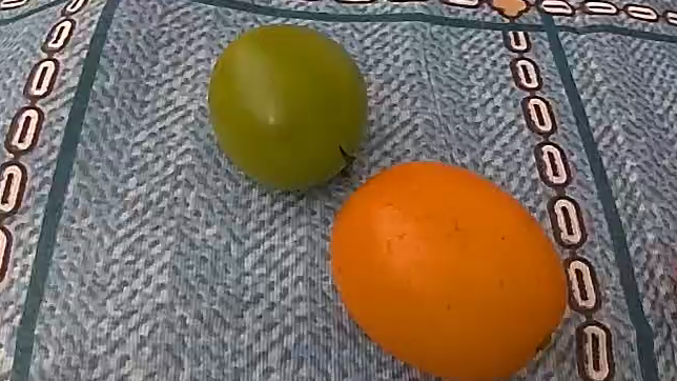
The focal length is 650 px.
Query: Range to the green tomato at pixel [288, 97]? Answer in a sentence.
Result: The estimated depth of the green tomato at pixel [288, 97] from the camera is 12.3 centimeters.
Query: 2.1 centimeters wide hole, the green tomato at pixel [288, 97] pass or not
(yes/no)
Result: No.
